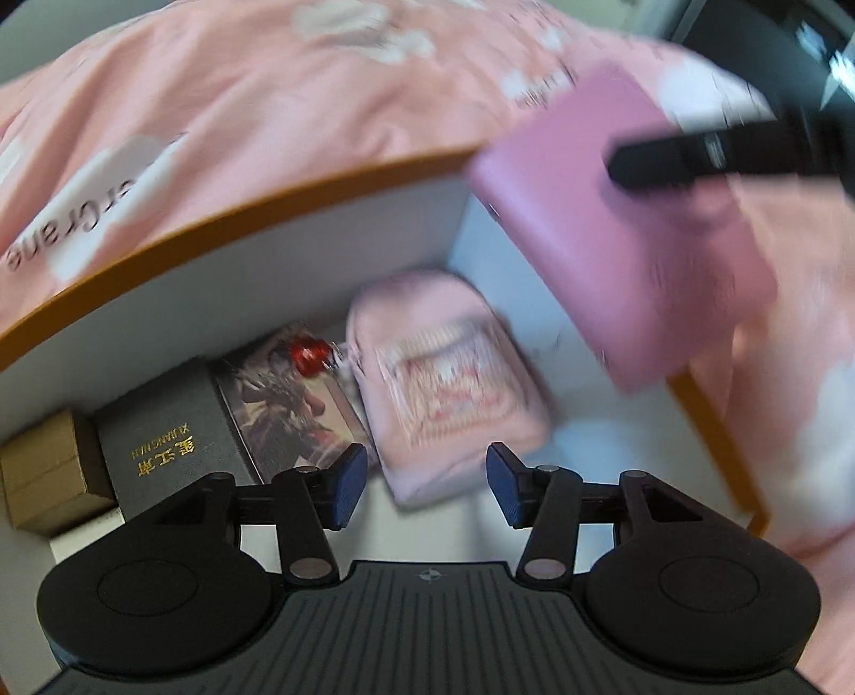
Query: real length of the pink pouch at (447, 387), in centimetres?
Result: 11.2
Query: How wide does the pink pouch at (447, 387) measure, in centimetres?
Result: 8.0
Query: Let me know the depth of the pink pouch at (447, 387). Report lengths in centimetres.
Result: 18.6
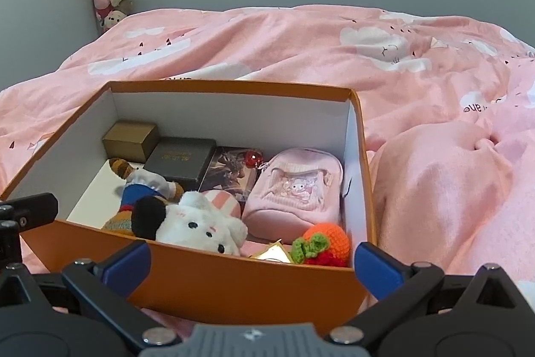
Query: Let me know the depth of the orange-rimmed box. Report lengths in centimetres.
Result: 19.4
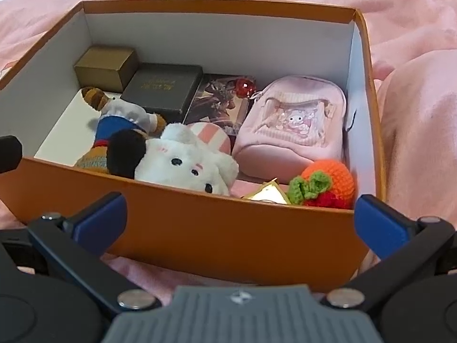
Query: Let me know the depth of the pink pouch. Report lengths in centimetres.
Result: 30.4
